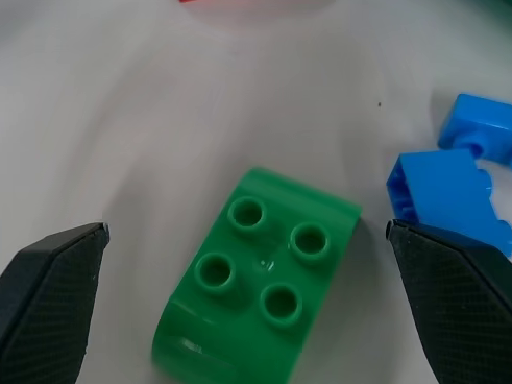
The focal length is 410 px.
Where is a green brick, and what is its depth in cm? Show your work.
Pixel: (257, 349)
Opposite edges: (190, 265), (314, 319)
Size in the image = √((314 - 190)² + (319 - 265)²) = 135 px
True size ≈ 3.0 cm
Depth = focal length · true size / size in the image = 410 · 3.0 / 135 = 9.1 cm
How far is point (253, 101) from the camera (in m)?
0.139
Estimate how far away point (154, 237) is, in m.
0.114
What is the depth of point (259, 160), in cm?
12.6
